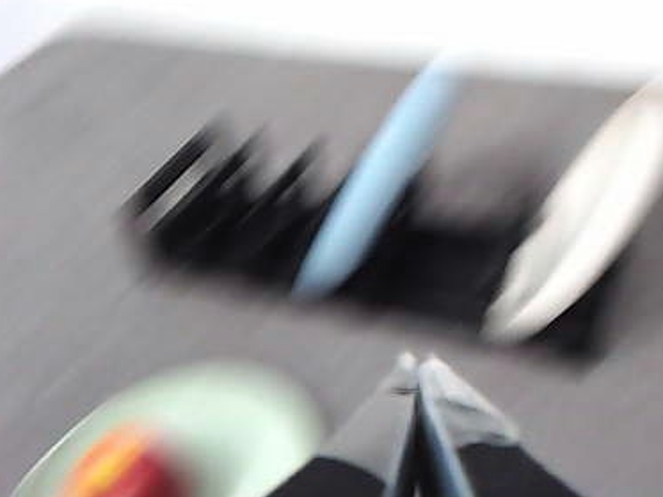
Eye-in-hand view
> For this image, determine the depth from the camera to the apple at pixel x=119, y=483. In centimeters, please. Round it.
About 48 centimeters.
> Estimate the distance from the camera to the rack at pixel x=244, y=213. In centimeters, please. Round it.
About 71 centimeters.
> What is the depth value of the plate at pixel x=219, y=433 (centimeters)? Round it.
About 57 centimeters.
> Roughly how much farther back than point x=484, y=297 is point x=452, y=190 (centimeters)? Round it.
About 12 centimeters.
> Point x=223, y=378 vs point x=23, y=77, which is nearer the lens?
Point x=223, y=378.
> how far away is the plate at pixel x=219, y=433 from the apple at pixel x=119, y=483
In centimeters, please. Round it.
About 10 centimeters.
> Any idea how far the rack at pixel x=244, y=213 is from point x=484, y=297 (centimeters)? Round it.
About 23 centimeters.
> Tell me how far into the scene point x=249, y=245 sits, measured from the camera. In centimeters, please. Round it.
About 70 centimeters.
